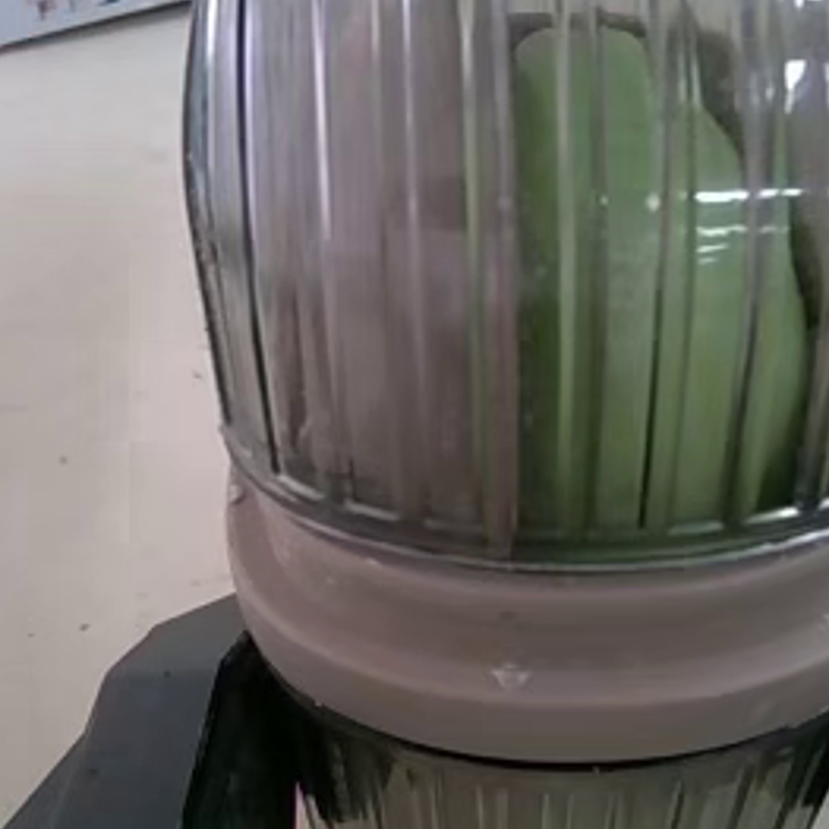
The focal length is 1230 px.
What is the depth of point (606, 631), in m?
0.063
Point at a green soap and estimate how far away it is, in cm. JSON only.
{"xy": [631, 326], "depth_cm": 5.7}
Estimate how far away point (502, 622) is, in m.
0.063
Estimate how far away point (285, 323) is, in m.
0.062
